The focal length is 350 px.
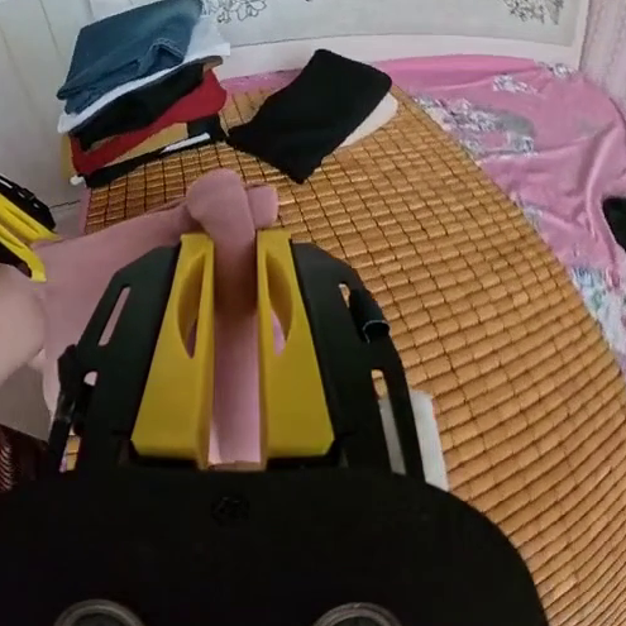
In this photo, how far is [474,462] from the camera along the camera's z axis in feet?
1.67

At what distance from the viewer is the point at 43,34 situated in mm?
687

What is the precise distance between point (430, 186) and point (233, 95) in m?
0.63

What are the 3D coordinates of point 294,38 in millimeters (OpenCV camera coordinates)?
(-21, -850, 892)

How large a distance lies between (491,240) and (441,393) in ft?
1.17

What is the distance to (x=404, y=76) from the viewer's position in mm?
1036

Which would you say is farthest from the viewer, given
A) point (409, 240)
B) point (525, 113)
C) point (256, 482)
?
point (525, 113)

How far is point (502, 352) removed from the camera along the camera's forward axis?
0.59 metres

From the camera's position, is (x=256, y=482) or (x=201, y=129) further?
(x=201, y=129)

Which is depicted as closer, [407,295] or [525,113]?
[407,295]

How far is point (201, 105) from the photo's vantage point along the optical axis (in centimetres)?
64.3

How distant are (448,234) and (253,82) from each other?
754mm

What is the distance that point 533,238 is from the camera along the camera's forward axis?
72.5 cm

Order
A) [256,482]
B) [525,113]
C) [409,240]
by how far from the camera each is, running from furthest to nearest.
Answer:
[525,113] → [409,240] → [256,482]

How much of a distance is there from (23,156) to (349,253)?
1.42 meters

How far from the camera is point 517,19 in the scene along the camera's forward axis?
1.02m

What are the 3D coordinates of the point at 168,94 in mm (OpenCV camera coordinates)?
(-276, -428, 564)

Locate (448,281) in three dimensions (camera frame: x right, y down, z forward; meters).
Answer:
(0.255, -0.050, 0.652)

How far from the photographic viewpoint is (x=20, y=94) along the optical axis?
2.713 feet

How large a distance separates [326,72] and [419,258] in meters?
0.52

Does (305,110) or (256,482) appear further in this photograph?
(305,110)

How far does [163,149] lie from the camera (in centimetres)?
71.2

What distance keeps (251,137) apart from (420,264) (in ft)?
1.64
